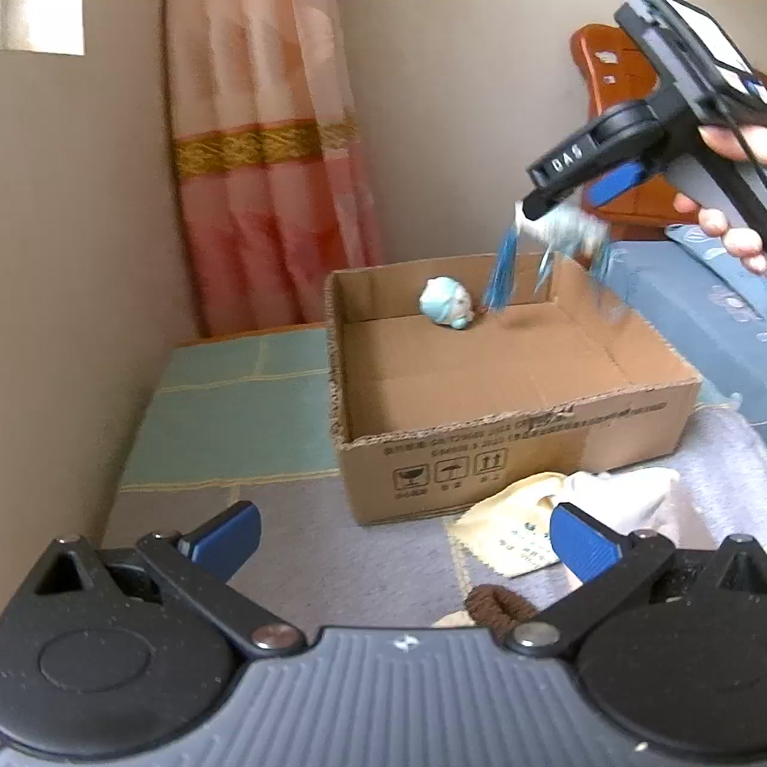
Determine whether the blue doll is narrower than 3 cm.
no

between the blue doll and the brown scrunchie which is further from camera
the blue doll

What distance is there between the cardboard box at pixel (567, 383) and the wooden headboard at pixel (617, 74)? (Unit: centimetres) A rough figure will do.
100 cm

